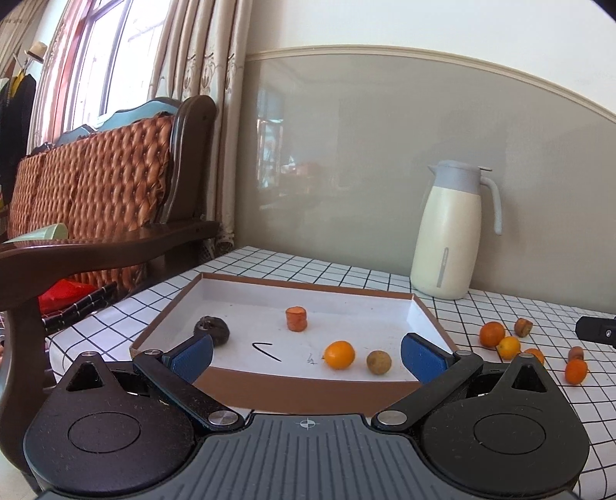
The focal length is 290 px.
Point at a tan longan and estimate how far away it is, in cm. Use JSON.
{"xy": [378, 362], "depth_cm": 29.3}
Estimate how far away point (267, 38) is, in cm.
64.0
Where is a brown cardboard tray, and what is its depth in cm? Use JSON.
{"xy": [308, 392], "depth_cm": 22.6}
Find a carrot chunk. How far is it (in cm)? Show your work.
Pixel: (297, 318)
Edge pixels: (295, 306), (297, 332)
Apparent span = sqrt((297 - 295)**2 + (332 - 306)**2) = 26 px
Actual span ~ 3.4 cm
Distance from the camera = focal length * actual span / apparent span = 290 * 3.4 / 26 = 37.9 cm
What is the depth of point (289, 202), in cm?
73.2
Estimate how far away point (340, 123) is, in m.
0.638
